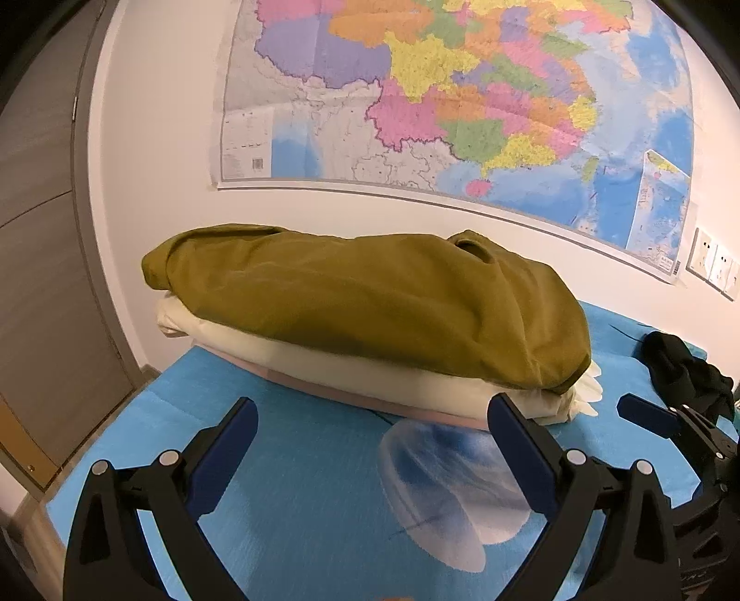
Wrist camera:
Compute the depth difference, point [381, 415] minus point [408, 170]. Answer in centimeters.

-17.3 centimeters.

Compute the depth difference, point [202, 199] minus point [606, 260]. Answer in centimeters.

20.1 centimeters.

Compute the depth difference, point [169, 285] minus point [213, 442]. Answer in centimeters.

17.3 centimeters.

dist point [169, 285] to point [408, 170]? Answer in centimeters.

37.1 centimeters.

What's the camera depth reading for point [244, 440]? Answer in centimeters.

8.7 centimeters.

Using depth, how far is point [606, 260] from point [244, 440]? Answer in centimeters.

51.9 centimeters.

